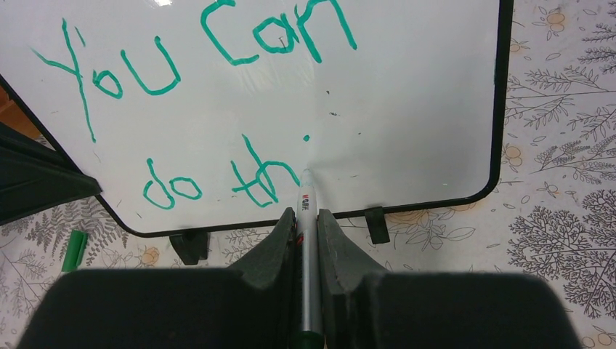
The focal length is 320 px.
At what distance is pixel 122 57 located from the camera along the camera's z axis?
17.9 centimetres

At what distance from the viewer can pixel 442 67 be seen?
0.160m

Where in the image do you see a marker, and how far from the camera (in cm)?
(305,193), 16.9 cm

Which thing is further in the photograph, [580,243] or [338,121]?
[580,243]

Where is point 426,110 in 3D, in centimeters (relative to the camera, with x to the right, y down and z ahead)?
(6.4, -3.8, 17.5)

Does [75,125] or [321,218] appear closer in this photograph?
[321,218]

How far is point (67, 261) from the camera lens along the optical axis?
12.06 inches

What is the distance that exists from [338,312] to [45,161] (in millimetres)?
271

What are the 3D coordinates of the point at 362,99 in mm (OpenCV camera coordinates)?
(29, -44, 176)

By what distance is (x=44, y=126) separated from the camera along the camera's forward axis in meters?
0.218

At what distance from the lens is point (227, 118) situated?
195 mm

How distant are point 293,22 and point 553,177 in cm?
21.3

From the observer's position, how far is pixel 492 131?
0.177 metres

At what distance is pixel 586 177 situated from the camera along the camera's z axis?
0.725ft

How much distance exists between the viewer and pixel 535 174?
23.0 cm

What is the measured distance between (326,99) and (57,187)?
0.213 meters

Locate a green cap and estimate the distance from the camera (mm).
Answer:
(75, 249), 311 mm

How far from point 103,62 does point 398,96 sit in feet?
0.565

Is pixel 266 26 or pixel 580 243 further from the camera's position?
pixel 580 243
